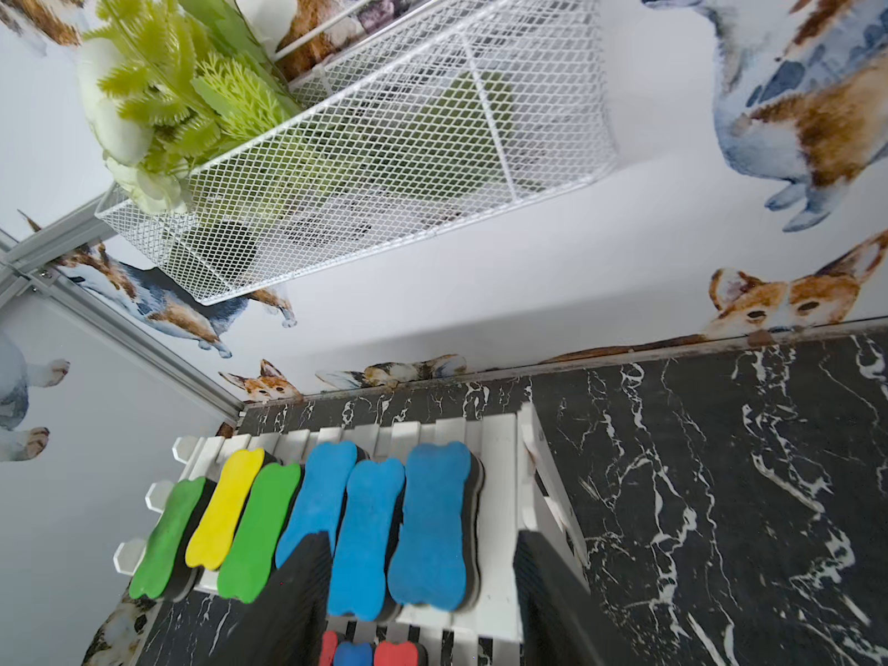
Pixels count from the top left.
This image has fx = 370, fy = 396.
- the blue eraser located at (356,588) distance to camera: 7 inches.
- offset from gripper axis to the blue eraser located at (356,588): Left: 1 inch / down: 4 inches.
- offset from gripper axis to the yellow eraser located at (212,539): You'd move 5 inches left and 5 inches down.
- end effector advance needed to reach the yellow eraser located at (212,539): 4 inches.
